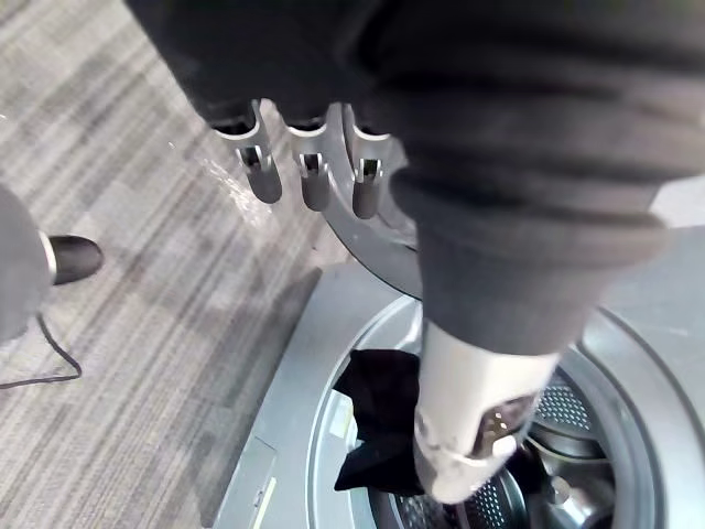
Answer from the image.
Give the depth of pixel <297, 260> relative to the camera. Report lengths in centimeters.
71.4 centimeters.
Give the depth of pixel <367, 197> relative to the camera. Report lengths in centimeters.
21.3 centimeters.
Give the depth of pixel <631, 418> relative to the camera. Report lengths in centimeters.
27.6 centimeters.
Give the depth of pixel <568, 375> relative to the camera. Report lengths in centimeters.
32.8 centimeters.
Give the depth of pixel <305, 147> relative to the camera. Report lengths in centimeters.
12.2 centimeters.
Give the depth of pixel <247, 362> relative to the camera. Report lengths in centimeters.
62.8 centimeters.
